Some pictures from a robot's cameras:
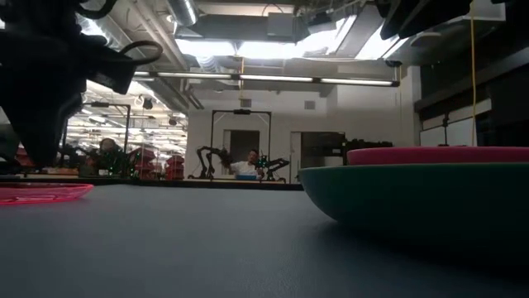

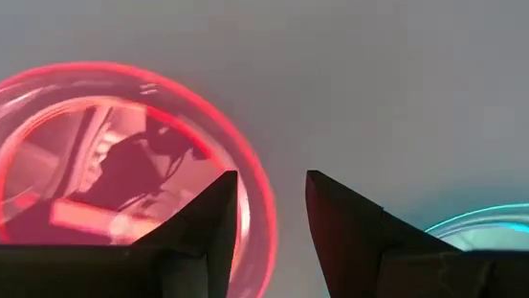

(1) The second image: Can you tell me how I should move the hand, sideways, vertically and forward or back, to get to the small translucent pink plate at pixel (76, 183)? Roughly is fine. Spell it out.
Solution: Eighty-four millimetres left / fourteen millimetres down / twenty-four millimetres forward.
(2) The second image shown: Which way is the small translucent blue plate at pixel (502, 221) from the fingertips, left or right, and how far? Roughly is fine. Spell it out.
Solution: One hundred twenty-one millimetres right.
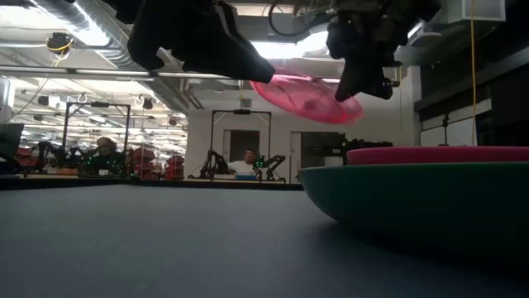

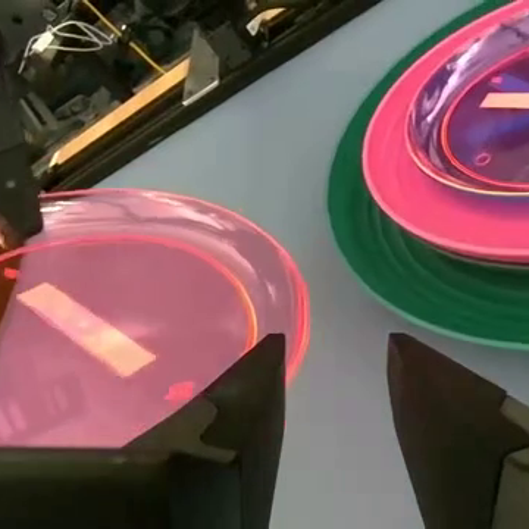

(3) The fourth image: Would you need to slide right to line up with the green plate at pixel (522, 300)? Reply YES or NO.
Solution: YES.
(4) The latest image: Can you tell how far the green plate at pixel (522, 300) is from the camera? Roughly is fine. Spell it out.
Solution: Two hundred nine millimetres.
